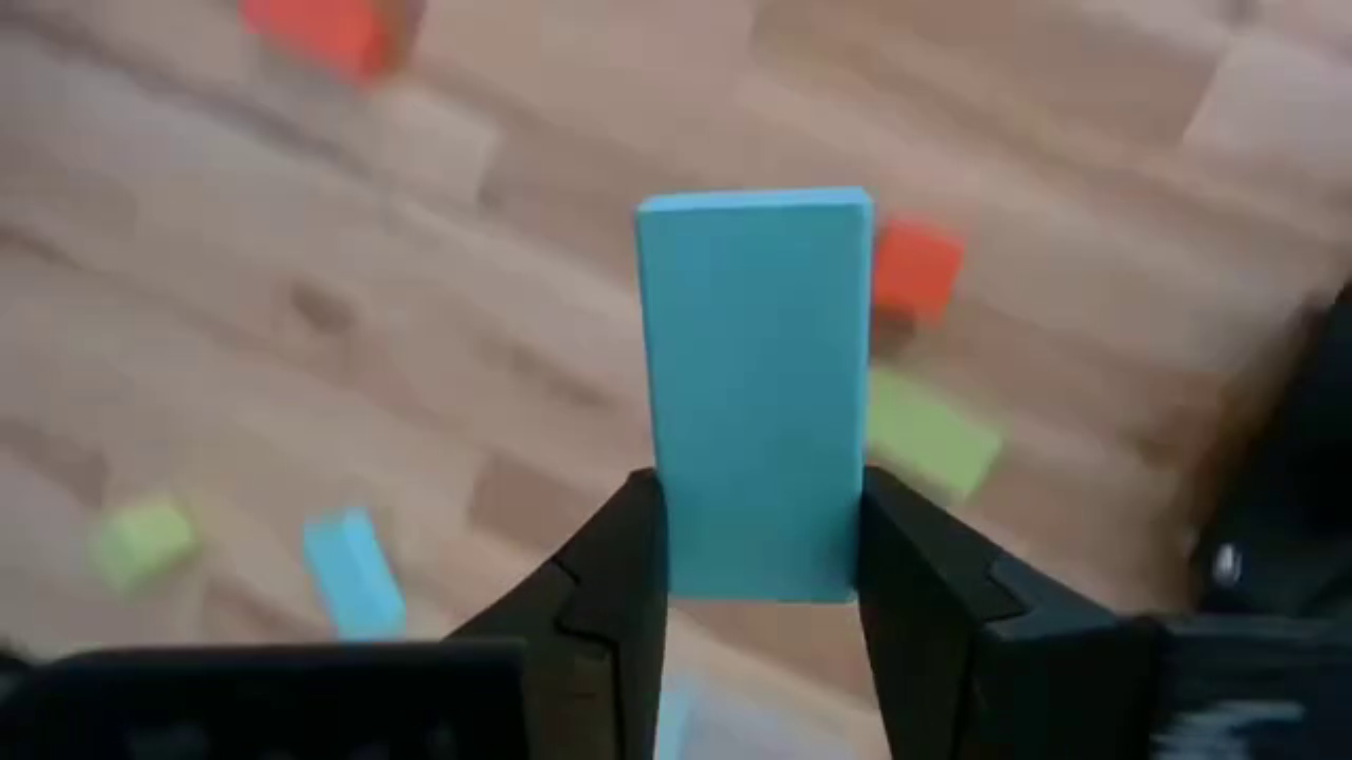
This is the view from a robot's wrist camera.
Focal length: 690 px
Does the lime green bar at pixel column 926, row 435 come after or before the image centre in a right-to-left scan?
before
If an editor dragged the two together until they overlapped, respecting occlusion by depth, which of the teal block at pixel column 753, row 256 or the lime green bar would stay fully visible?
the teal block
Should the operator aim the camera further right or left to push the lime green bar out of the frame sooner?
left
